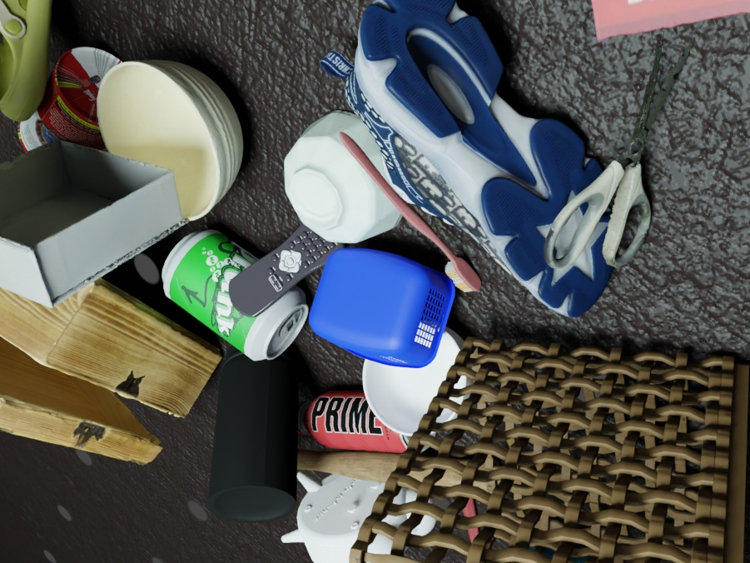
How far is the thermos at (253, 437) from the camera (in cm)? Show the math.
Opposite edges: (242, 353), (237, 521)
Real span across the view ≈ 17.7 cm
Span in the image = √((242 - 237)² + (521 - 353)²) = 168 px
Focal length ≈ 760 px
Depth = focal length × real span / span in the image = 760 × 17.7 / 168 = 80.1 cm
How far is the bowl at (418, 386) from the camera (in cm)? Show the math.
Opposite edges: (449, 329), (392, 430)
Real span across the view ≈ 10.8 cm
Span in the image = √((449 - 392)² + (430 - 329)²) = 116 px
Depth = focal length × real span / span in the image = 760 × 10.8 / 116 = 70.8 cm
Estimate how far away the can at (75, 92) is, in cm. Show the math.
Opposite edges: (87, 47), (87, 146)
Real span across the view ≈ 10.2 cm
Span in the image = 146 - 47 = 99 px
Depth = focal length × real span / span in the image = 760 × 10.2 / 99 = 78.3 cm
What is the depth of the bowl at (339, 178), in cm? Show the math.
Opposite edges: (313, 122), (361, 242)
Real span across the view ≈ 11.1 cm
Span in the image = √((361 - 313)² + (242 - 122)²) = 129 px
Depth = focal length × real span / span in the image = 760 × 11.1 / 129 = 65.4 cm
